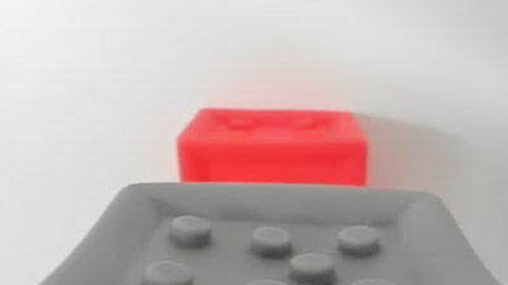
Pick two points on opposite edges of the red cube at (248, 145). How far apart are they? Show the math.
Actual size ≈ 5.3 cm
Edge pixels: (177, 144), (365, 148)
Apparent size = √((365 − 177)² + (148 − 144)²) = 188 px
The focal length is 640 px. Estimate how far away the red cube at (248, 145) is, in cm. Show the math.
Depth = focal length × actual size ÷ apparent size = 640 × 5.3 ÷ 188 = 18.0 cm
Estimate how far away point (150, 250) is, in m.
0.09
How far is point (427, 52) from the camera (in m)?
0.22
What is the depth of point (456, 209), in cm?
23.8
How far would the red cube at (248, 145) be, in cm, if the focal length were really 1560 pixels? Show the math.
Depth = focal length × actual size ÷ apparent size = 1560 × 5.3 ÷ 188 = 44.0 cm
